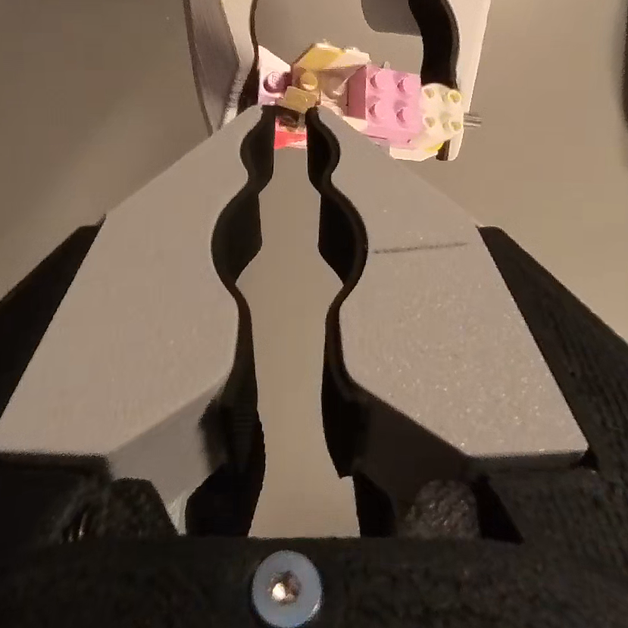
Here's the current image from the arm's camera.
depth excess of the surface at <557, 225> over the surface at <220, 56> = 6 inches
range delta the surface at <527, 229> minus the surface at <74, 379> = 9 inches
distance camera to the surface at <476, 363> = 3 inches
